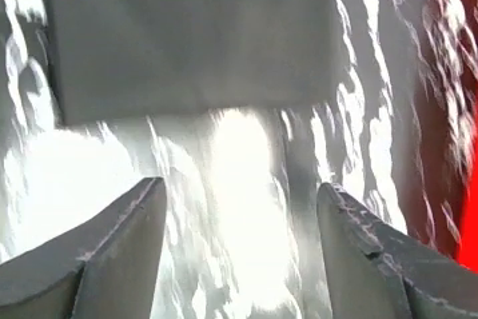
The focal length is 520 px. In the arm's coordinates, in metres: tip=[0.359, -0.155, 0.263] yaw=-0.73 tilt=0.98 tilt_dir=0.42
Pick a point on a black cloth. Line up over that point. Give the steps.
Black cloth: pixel (190, 4)
Going straight down, the gripper lands at: (57, 149)
Gap right in the picture ≈ 0.095 m
Gap up in the picture ≈ 0.111 m
Picture right, in the arm's axes = (cos(yaw), sin(yaw)) = (cos(-0.73), sin(-0.73)) = (0.745, -0.667)
Picture up, in the arm's axes = (-sin(yaw), cos(yaw)) = (0.667, 0.745)
Move = gap right × picture right + gap up × picture up = 0.095 × (0.745, -0.667) + 0.111 × (0.667, 0.745) = (0.145, 0.019) m
Goal = tip + move = (0.359, -0.155) + (0.145, 0.019) = (0.504, -0.136) m
Distance to move = √(0.145² + 0.019²) = 0.146 m
Already lined up (within 0.02 m)? 0.146 ≥ 0.02, so no
